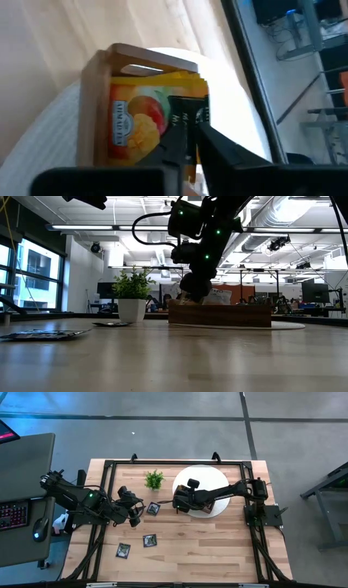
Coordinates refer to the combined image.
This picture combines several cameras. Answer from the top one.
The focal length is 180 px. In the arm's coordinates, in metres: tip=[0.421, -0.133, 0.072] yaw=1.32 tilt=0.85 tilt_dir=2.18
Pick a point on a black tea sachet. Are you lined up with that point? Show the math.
Black tea sachet: pixel (190, 108)
Spot straight below the gripper: (138, 134)
Offset right in the image ≈ 0.001 m
Offset up in the image ≈ 0.015 m
Image right, in the arm's axes = (cos(yaw), sin(yaw)) = (cos(1.32), sin(1.32)) = (0.248, 0.969)
Image up, in the arm's axes = (-sin(yaw), cos(yaw)) = (-0.969, 0.248)
Move = offset right · image right + offset up · image up = 0.001 · (0.248, 0.969) + 0.015 · (-0.969, 0.248) = (-0.014, 0.005) m
Target = tip + move = (0.421, -0.133) + (-0.014, 0.005) = (0.407, -0.128) m
Distance to move = √((-0.014)² + 0.005²) = 0.015 m
Lined up (within 0.02 m)? 0.015 < 0.02, so yes
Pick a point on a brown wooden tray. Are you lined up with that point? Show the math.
Brown wooden tray: pixel (95, 81)
Spot straight below the gripper: (138, 134)
Offset right in the image ≈ -0.052 m
Offset up in the image ≈ 0.030 m
Image right, in the arm's axes = (cos(yaw), sin(yaw)) = (cos(1.32), sin(1.32)) = (0.248, 0.969)
Image up, in the arm's axes = (-sin(yaw), cos(yaw)) = (-0.969, 0.248)
Move = offset right · image right + offset up · image up = -0.052 · (0.248, 0.969) + 0.030 · (-0.969, 0.248) = (-0.042, -0.043) m
Target = tip + move = (0.421, -0.133) + (-0.042, -0.043) = (0.379, -0.176) m
Distance to move = √((-0.042)² + (-0.043)²) = 0.060 m
Lined up (within 0.02 m)? 0.060 ≥ 0.02, so no
